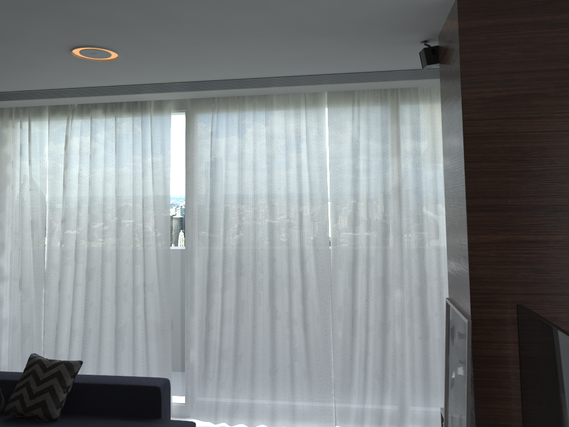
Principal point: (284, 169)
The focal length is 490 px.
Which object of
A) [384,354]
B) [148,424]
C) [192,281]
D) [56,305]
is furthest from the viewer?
[56,305]

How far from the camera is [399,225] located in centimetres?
367

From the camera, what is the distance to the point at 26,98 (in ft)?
12.7

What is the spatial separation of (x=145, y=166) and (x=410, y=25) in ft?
8.16

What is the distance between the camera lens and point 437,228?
11.9 ft

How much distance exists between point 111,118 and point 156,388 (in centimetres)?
220

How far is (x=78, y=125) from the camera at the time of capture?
4.22m

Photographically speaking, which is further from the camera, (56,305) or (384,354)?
(56,305)

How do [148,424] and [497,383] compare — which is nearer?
[497,383]

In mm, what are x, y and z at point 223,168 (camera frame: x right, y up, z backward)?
(-490, 12, -3950)

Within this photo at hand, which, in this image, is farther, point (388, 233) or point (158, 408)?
point (388, 233)

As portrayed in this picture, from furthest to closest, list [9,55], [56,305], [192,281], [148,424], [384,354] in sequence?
[56,305] > [192,281] > [384,354] > [148,424] > [9,55]

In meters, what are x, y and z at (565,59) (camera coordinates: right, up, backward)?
(1.14, 0.45, -2.00)

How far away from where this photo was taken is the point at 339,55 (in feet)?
9.43

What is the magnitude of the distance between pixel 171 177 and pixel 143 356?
4.81 ft

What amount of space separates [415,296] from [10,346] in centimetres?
335

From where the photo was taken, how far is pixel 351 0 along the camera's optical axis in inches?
83.1

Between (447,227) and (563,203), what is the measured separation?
594 mm

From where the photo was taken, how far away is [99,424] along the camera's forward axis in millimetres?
3092

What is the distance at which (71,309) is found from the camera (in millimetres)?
4063

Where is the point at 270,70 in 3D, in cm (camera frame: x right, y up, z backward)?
(-9, 64, -318)

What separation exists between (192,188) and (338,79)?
57.3 inches

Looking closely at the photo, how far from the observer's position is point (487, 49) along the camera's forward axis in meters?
2.05
